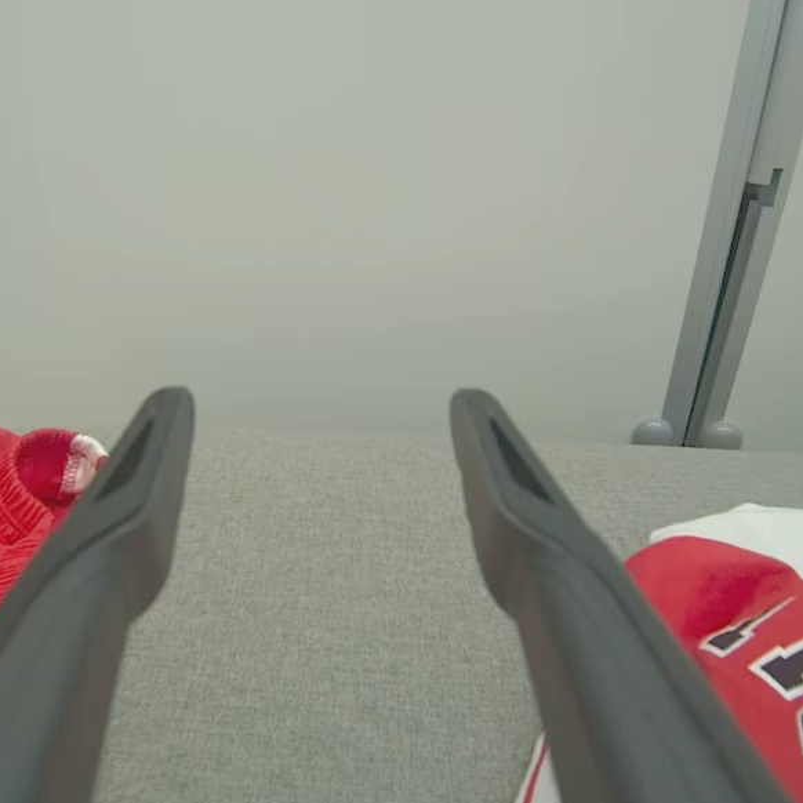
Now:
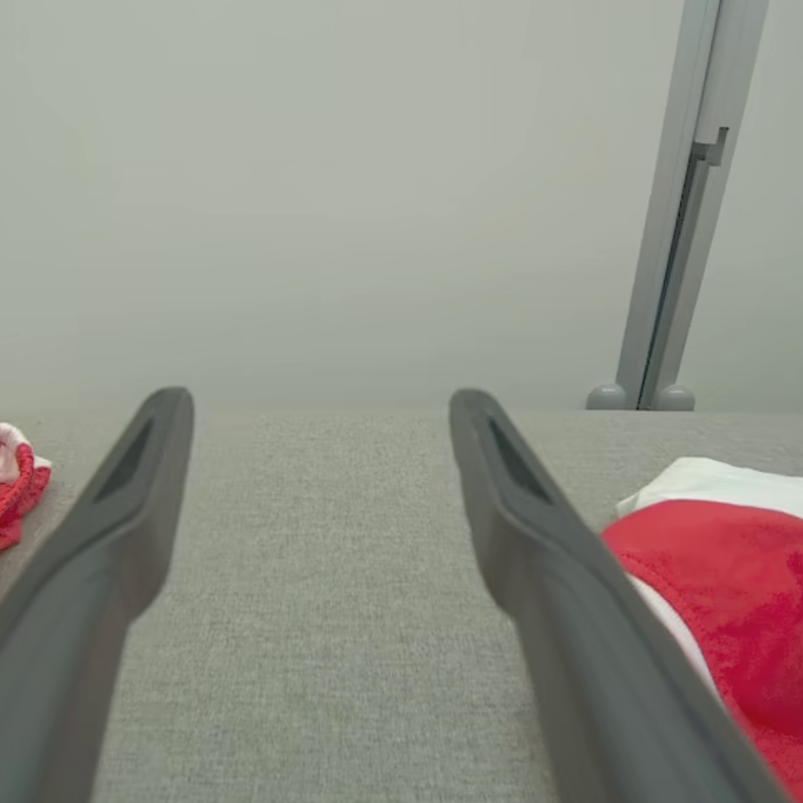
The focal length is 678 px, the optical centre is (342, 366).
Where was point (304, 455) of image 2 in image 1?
[363, 478]
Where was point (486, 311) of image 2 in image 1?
[533, 341]
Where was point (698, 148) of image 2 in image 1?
[752, 188]
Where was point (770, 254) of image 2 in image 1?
out of view
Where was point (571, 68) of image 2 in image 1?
[626, 107]
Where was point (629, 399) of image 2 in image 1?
[676, 435]
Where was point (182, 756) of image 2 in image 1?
[262, 759]
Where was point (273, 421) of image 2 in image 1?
[331, 443]
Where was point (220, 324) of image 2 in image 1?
[271, 345]
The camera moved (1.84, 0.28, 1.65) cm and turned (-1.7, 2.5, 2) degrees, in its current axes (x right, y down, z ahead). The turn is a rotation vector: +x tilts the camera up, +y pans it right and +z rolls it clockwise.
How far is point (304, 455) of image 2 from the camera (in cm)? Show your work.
In image 1: (363, 478)
Lens distortion: small
Corrected for the turn = (363, 478) rotated by (1.7, -2.5, -2) degrees = (337, 457)
Disparity in x = 337 - 304 = 33 px
Pixels from centre = 337 - 342 = -5 px
Depth = (focal length * move right - pixels from centre * move ahead) / disparity = (678 * 1.84 - (-5) * 1.65) / 33 = (1247.52 - (-8.25)) / 33 = 1255.77 / 33 = 38.1 cm
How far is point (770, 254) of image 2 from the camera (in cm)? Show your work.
In image 1: out of view, so can't triangulate
Depth: about 65.4 cm
